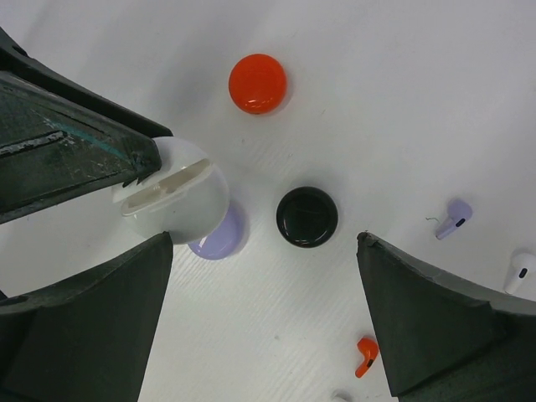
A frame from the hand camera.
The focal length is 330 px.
As seen from the camera, a string stretched from the white earbud at pixel column 523, row 263 to the gripper would run in which direction, right or left?
Left
If the centre marker had to be moved to sit on the white earbud at pixel column 523, row 263, should the marker go left or right?
Right
